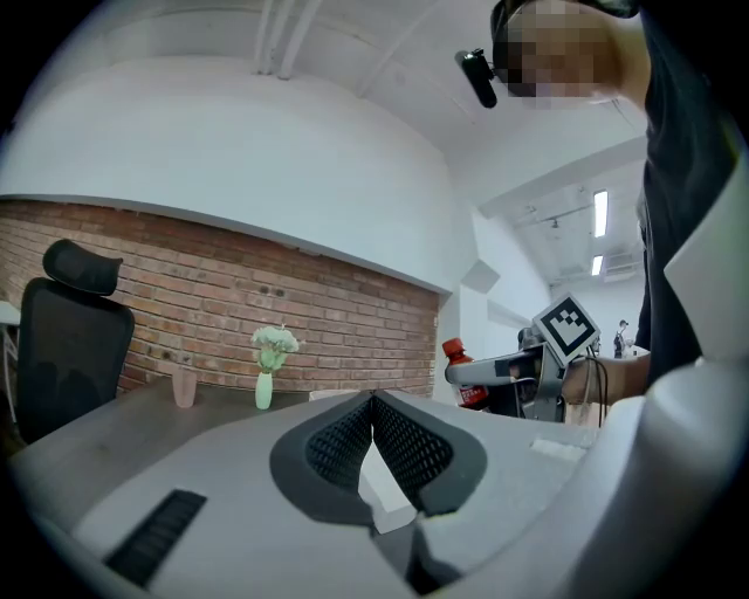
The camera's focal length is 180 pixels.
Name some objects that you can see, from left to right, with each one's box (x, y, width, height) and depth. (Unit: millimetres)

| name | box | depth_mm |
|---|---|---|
| white flower bouquet | [252, 325, 46, 48] | 559 |
| green vase | [255, 372, 18, 37] | 531 |

